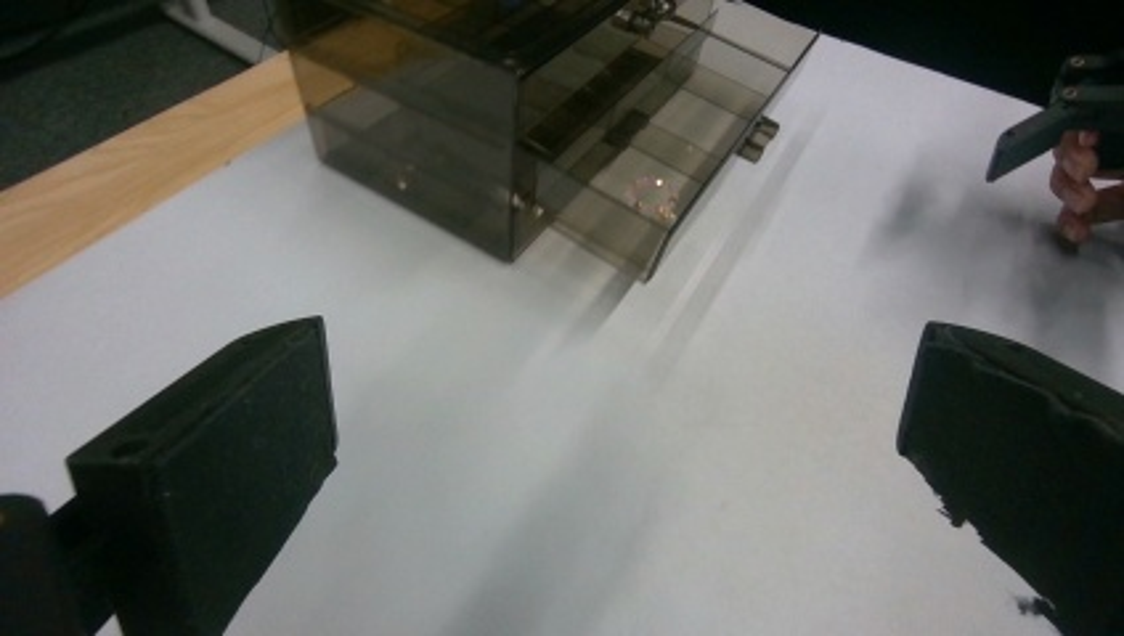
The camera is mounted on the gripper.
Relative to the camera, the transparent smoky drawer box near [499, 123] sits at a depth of 232 mm.
